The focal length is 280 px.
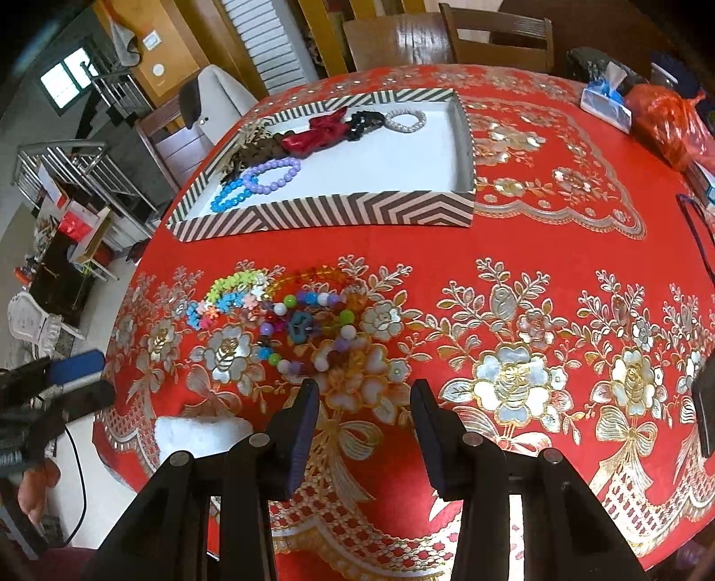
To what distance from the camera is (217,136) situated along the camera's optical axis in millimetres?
712

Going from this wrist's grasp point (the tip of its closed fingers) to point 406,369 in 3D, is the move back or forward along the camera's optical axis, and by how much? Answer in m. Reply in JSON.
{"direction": "forward", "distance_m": 0.034}

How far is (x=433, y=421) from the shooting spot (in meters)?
0.097

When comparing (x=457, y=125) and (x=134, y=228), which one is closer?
(x=457, y=125)

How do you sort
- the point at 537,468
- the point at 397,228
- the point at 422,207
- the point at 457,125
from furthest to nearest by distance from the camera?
the point at 457,125
the point at 397,228
the point at 422,207
the point at 537,468

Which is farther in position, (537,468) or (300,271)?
(300,271)

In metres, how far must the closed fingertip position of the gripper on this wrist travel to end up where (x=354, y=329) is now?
0.051

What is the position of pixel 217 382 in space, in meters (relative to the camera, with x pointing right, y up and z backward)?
(-0.112, -0.051, -0.191)

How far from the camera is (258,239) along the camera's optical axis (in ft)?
0.807

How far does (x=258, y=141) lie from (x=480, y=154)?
0.288 m

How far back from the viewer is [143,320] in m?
0.252

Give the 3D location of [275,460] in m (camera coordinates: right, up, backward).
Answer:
(-0.025, -0.042, -0.071)

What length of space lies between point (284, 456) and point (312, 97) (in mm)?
591

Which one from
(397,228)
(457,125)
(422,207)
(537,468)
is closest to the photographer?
(537,468)

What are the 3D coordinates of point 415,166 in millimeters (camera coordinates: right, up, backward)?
(53, 146, -235)

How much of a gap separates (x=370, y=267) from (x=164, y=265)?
270 mm

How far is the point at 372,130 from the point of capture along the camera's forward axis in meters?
0.284

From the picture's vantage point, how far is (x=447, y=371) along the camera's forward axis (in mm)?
157

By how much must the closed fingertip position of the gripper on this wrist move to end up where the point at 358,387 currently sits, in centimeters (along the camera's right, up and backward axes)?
(-0.2, -0.7, -3.7)

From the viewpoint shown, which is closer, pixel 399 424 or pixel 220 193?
pixel 399 424

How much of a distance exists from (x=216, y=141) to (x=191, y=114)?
149 millimetres

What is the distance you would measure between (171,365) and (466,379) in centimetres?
24.7

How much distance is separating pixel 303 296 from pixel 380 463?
12.4 cm

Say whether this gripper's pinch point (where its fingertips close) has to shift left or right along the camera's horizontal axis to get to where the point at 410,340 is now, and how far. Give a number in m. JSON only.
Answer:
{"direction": "right", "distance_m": 0.030}

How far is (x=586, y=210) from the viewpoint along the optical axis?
175mm

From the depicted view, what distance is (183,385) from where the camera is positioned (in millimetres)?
199

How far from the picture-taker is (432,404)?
0.352 ft
